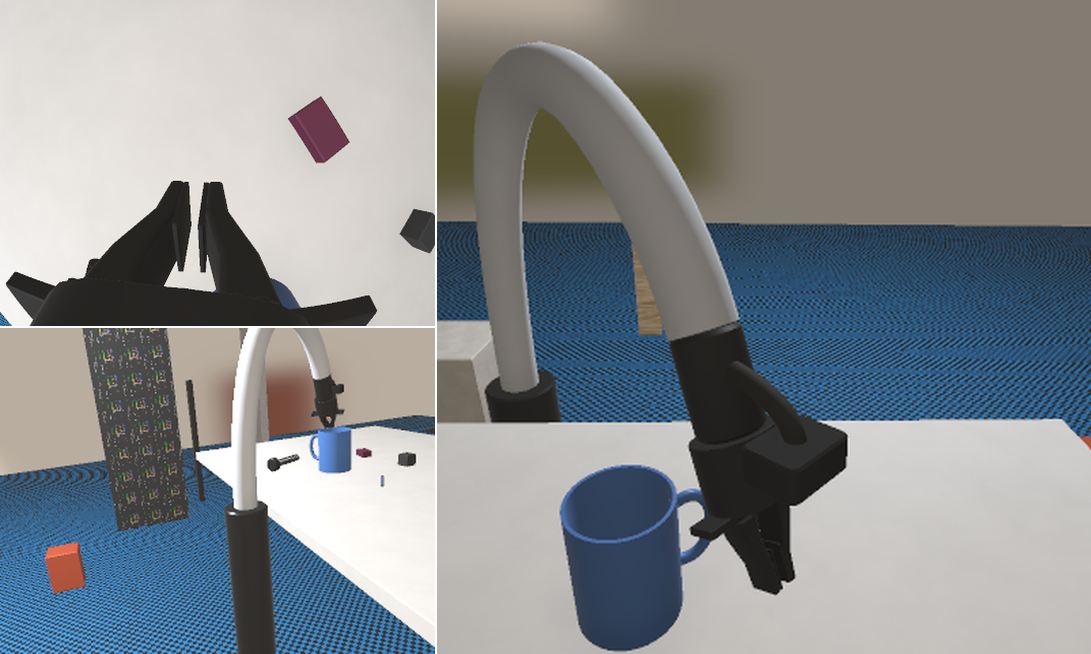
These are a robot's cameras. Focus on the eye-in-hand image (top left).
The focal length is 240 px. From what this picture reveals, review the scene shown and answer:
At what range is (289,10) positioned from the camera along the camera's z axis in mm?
190

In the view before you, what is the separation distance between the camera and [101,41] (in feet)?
0.615

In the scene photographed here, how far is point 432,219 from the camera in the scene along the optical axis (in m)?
0.163

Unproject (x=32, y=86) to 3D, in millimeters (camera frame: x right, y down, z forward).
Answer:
(-188, -72, 187)

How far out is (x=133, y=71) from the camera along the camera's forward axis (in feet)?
0.618

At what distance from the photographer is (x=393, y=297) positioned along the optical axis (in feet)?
0.639

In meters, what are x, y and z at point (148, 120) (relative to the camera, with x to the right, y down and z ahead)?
(-0.056, -0.034, 0.189)

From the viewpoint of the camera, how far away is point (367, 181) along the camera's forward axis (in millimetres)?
193

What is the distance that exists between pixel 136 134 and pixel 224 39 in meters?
0.110

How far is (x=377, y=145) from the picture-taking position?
192mm

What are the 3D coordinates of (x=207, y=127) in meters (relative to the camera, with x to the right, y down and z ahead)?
(-0.008, -0.028, 0.190)

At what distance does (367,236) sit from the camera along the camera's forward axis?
193 millimetres

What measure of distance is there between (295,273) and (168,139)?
0.518ft

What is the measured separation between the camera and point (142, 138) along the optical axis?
7.45 inches
